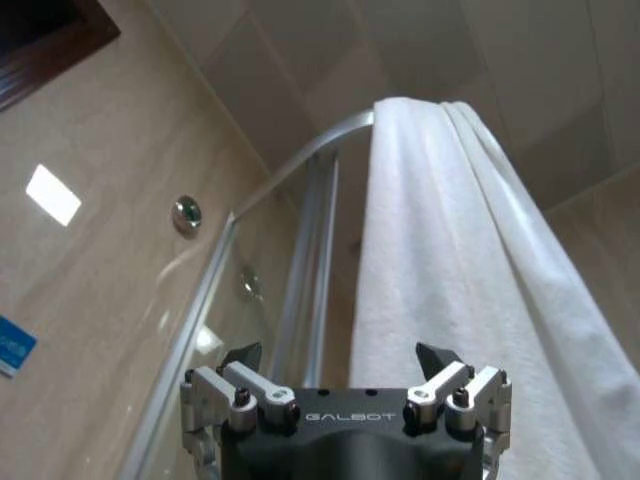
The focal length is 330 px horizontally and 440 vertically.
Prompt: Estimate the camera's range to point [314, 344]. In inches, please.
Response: 22 inches

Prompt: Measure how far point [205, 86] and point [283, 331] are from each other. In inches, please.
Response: 38 inches

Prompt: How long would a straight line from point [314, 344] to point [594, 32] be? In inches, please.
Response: 48 inches

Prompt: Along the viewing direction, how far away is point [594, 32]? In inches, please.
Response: 42 inches

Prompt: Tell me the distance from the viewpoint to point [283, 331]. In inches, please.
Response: 23 inches

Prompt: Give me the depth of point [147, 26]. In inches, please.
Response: 44 inches

